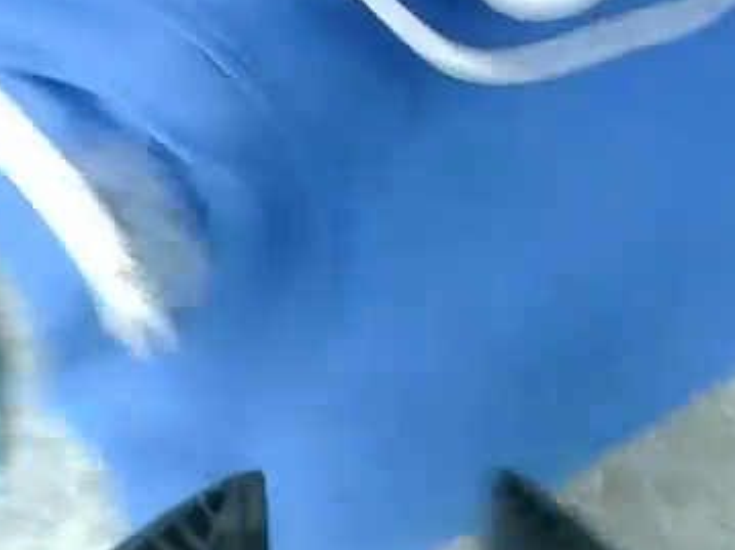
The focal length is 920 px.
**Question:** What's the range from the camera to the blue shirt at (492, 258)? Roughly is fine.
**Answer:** 191 millimeters

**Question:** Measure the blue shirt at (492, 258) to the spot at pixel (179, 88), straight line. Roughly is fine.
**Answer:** 71 millimeters

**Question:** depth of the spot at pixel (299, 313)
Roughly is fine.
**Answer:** 193 millimeters

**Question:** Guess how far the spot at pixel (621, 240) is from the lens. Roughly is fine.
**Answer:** 187 millimeters

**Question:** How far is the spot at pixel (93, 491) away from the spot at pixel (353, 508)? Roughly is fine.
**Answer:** 60 millimeters

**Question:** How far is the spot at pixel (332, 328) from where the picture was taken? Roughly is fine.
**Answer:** 194 millimeters

